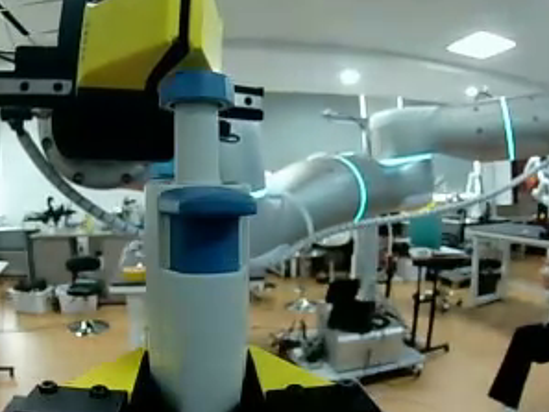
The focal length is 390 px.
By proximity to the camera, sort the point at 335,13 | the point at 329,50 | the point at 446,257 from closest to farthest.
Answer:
the point at 446,257
the point at 335,13
the point at 329,50

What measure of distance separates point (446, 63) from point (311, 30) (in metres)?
2.023

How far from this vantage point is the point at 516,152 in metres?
0.550

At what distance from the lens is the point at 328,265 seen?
4872 millimetres

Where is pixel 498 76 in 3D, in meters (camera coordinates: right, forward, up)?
(3.273, 4.731, 1.771)

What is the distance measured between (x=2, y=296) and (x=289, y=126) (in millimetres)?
4397

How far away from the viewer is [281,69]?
14.707 ft

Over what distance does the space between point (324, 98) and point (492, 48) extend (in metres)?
2.683

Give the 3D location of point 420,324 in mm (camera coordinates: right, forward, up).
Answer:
(1254, 3034, -966)

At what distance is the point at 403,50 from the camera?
13.465 feet

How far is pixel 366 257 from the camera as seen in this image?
101.65 inches

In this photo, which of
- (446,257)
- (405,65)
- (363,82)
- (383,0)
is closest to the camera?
(446,257)

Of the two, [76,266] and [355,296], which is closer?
[355,296]

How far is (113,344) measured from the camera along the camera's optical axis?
261.5cm

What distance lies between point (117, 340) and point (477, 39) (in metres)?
4.452

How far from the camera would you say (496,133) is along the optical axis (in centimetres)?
55.6

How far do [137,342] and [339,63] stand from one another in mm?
3760

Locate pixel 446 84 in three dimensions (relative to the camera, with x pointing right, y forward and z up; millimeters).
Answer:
(2515, 5043, 1685)

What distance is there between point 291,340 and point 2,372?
1956 mm

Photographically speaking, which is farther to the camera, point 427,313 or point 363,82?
point 363,82

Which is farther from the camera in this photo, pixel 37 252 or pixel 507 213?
pixel 507 213

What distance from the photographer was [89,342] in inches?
103.15

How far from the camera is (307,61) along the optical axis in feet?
13.768
